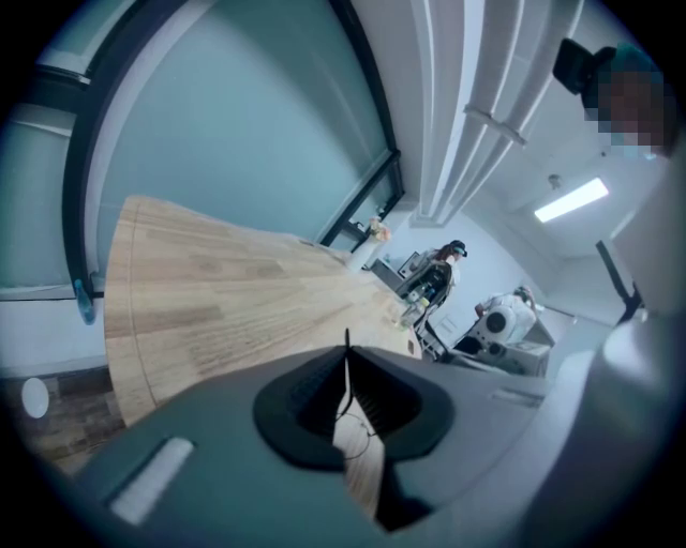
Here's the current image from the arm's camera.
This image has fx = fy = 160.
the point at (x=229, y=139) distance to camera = 51.6 centimetres
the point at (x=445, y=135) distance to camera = 100.4 centimetres
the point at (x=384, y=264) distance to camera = 288.3 centimetres
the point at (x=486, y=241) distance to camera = 273.1 centimetres
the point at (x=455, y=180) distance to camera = 145.7 centimetres
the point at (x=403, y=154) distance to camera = 137.7 centimetres
